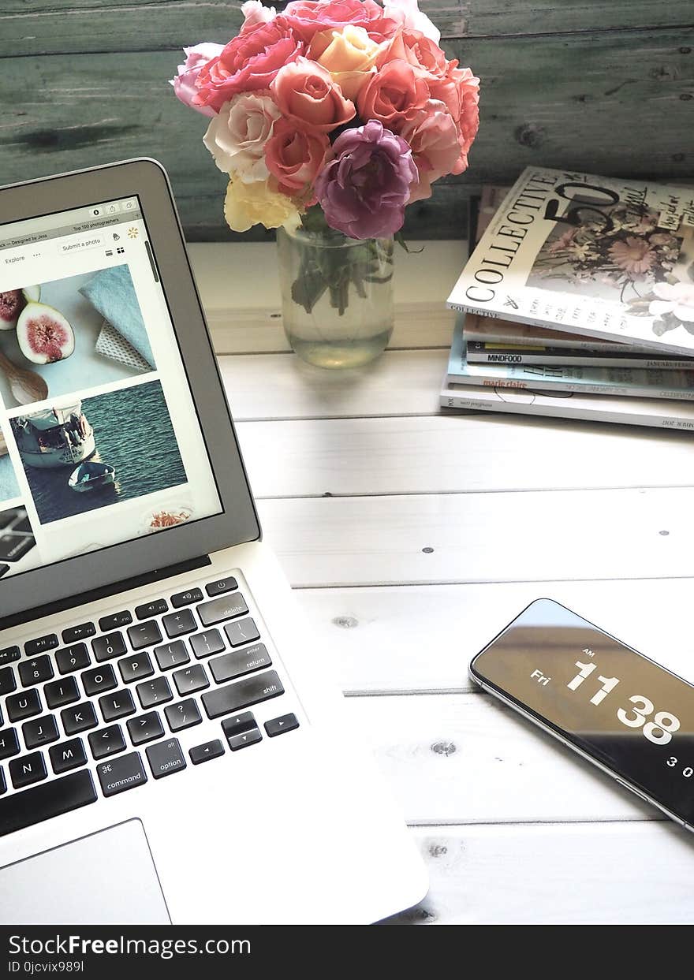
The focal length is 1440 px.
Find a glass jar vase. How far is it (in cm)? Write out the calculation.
Location: (335, 295)
Edge pixels: (319, 230), (355, 367)
Apparent size = √((355 − 319)² + (367 − 230)²) = 142 px
Physical size ≈ 10.3 cm
Distance from the camera = focal length × physical size ÷ apparent size = 1440 × 10.3 ÷ 142 = 104.5 cm
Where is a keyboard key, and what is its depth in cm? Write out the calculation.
Location: (242, 694)
Edge pixels: (205, 706), (281, 681)
Apparent size = √((281 − 205)² + (706 − 681)²) = 80 px
Physical size ≈ 4.5 cm
Distance from the camera = focal length × physical size ÷ apparent size = 1440 × 4.5 ÷ 80 = 81.0 cm
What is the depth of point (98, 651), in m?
0.833
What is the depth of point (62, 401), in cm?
84.2
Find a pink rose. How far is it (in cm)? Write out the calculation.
Location: (247, 63)
Edge pixels: (194, 101), (290, 31)
Apparent size = √((290 − 194)² + (101 − 31)²) = 119 px
Physical size ≈ 7.7 cm
Distance from the camera = focal length × physical size ÷ apparent size = 1440 × 7.7 ÷ 119 = 93.2 cm
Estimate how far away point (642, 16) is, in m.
1.140
